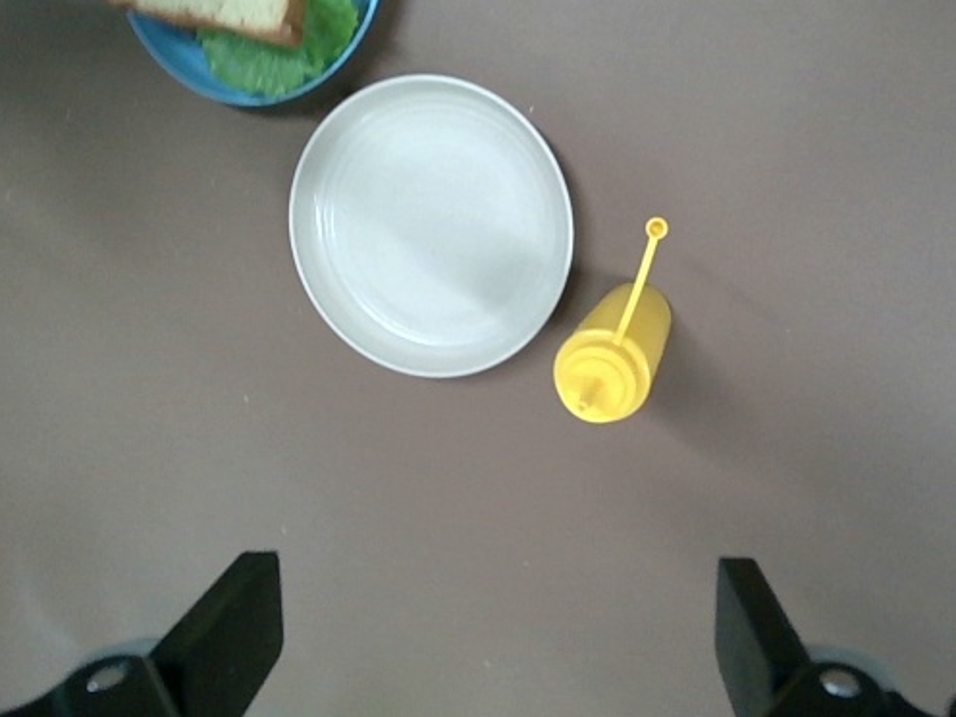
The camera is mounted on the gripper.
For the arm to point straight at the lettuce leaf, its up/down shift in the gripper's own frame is 18 centimeters up.
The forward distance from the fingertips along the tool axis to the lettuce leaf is 35 centimeters.
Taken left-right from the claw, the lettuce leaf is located 19 centimeters left.
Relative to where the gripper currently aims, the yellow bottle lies 4 centimeters right and 1 centimeter up.
